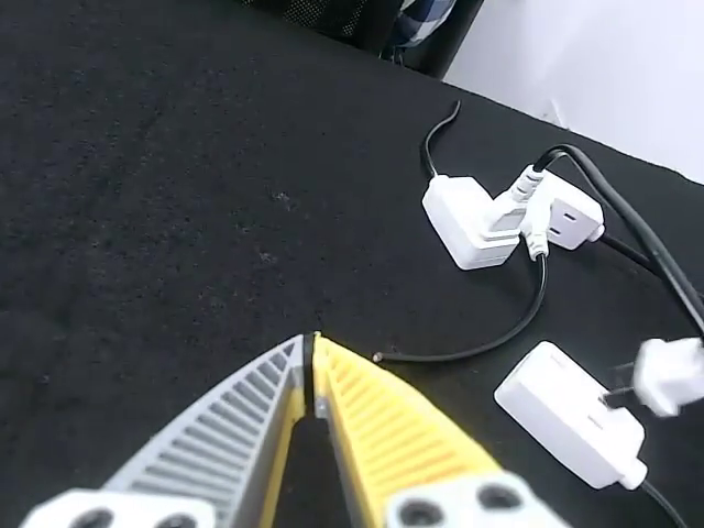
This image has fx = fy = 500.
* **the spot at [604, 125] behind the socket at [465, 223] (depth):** 106 centimeters
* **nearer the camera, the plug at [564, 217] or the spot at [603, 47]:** The plug at [564, 217]
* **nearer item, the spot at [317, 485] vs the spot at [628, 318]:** The spot at [317, 485]
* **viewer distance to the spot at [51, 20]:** 26 centimeters
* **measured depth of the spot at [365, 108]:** 31 centimeters
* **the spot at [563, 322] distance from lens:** 24 centimeters
